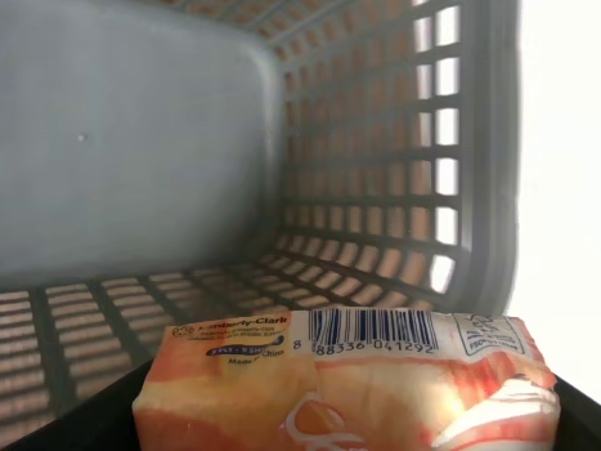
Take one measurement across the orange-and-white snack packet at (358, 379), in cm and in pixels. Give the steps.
Actual size ≈ 7.1 cm
Edges: (146, 379), (554, 379)
Size in pixels = 554 - 146 = 408 px
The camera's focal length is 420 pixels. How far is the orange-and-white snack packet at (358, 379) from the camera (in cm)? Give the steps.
Distance from the camera = focal length × actual size / size in pixels = 420 × 7.1 / 408 = 7.3 cm
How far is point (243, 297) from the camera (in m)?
0.330
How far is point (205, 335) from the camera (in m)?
0.081
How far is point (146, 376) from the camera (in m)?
0.075
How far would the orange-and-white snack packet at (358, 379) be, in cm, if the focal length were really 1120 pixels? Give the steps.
Distance from the camera = focal length × actual size / size in pixels = 1120 × 7.1 / 408 = 19.5 cm
